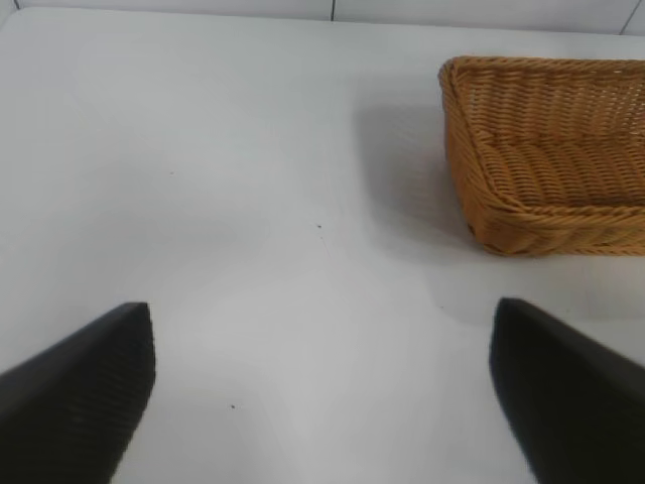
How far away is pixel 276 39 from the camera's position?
63.2 centimetres

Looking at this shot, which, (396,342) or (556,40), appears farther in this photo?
(556,40)

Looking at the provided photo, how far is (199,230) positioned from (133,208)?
0.205ft

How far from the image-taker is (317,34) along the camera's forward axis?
2.120 ft

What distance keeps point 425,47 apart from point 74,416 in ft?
2.094

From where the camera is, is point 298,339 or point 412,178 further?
point 412,178

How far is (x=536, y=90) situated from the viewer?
1.660 feet

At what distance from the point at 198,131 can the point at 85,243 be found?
160 millimetres

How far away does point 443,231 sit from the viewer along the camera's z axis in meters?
0.463

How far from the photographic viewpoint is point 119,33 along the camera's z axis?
24.08 inches

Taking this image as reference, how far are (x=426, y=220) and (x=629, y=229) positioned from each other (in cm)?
15.7

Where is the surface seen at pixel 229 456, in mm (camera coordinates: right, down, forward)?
(-63, 143, 329)

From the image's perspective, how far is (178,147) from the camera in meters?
0.503

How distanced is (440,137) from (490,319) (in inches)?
8.44

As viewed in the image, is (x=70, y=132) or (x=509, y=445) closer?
(x=509, y=445)

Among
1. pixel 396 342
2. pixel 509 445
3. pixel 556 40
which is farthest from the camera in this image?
pixel 556 40

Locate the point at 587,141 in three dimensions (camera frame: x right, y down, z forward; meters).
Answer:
(0.263, -0.088, 0.535)

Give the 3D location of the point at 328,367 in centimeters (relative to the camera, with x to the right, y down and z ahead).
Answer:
(-0.1, 10.0, 37.2)

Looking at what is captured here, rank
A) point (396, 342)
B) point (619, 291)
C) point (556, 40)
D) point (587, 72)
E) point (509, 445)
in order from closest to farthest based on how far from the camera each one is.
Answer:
point (509, 445), point (396, 342), point (619, 291), point (587, 72), point (556, 40)

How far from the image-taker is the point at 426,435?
348 millimetres

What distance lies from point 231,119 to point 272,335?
0.822 feet

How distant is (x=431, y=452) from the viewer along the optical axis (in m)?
0.342

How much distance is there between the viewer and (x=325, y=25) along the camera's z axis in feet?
2.168
